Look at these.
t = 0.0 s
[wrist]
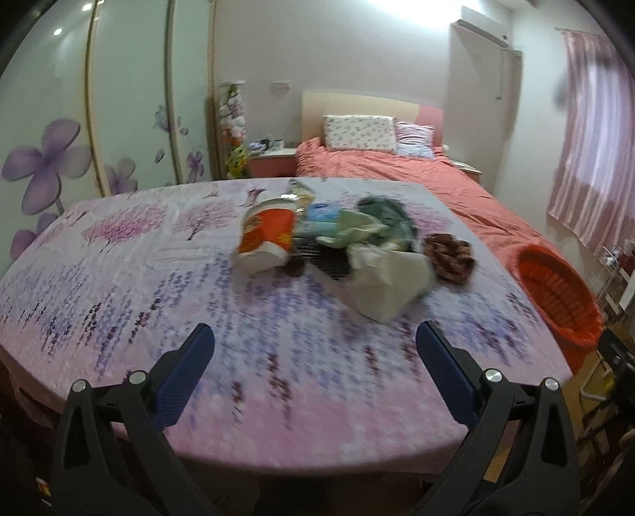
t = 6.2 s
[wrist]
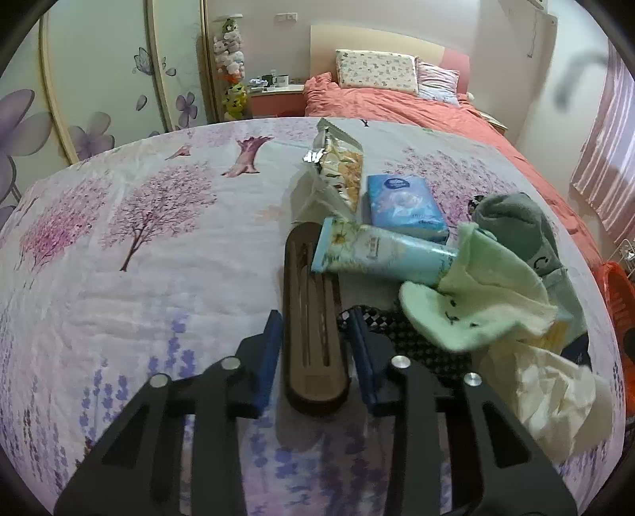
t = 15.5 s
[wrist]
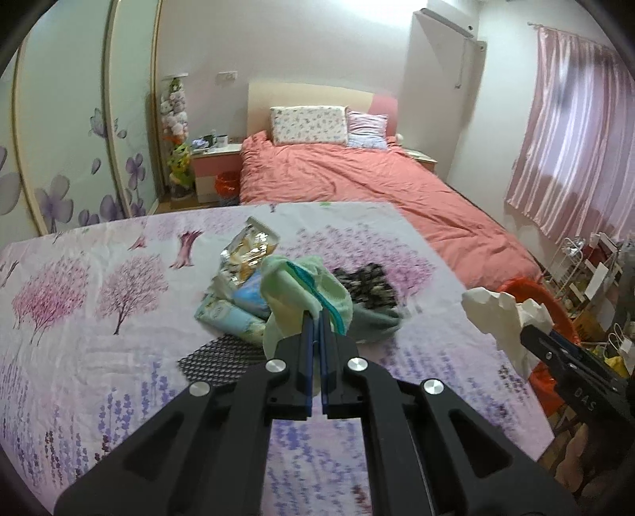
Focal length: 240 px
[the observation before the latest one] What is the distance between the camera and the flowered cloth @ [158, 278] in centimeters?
Approximately 14.5 cm.

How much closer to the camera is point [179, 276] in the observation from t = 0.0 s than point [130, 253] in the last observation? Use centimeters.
5.3 cm.

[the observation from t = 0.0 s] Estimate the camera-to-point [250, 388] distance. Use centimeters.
Approximately 17.1 cm.

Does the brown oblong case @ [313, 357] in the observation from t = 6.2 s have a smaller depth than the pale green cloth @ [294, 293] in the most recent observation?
Yes.

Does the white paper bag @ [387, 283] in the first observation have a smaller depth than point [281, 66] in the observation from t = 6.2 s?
Yes.

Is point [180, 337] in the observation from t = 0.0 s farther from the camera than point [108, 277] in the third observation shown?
No.

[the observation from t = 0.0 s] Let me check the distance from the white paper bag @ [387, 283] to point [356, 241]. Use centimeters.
Approximately 6.2 cm.

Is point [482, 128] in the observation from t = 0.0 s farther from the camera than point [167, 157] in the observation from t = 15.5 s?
Yes.

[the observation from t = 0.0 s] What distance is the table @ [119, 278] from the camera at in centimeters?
Approximately 26.2 cm.

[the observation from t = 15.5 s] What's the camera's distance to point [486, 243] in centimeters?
Approximately 96.0 cm.

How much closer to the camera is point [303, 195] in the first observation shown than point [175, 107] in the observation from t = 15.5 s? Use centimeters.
101.4 cm.

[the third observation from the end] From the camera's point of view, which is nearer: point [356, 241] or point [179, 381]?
Point [179, 381].

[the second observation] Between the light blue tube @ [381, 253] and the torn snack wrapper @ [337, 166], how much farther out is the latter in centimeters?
Approximately 6.0 cm.

